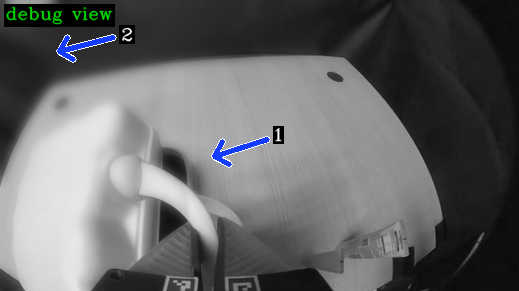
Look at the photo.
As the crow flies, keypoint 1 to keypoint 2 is 582 millimeters.
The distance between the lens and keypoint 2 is 300 millimeters.
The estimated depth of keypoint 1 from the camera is 376 millimeters.
